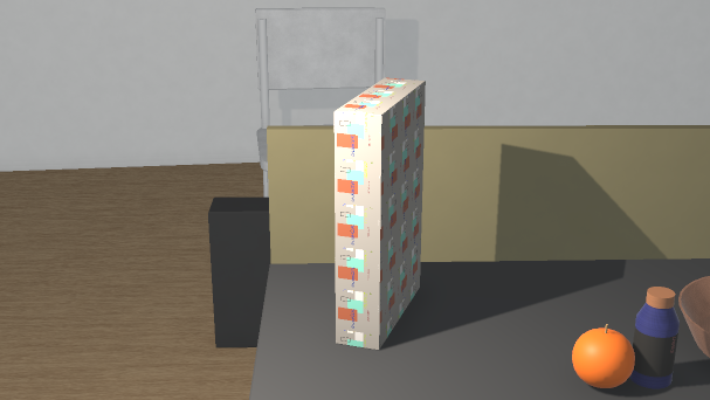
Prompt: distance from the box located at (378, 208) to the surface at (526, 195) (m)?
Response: 0.517

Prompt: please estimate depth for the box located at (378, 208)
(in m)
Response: 1.033

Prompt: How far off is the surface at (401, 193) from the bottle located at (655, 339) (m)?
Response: 0.340

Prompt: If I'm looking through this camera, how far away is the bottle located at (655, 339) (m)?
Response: 0.988

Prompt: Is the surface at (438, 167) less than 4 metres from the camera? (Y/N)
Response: Y.

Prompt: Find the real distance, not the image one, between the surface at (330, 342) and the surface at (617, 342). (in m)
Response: 0.341

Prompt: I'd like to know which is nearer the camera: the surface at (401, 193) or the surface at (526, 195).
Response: surface at (401, 193)

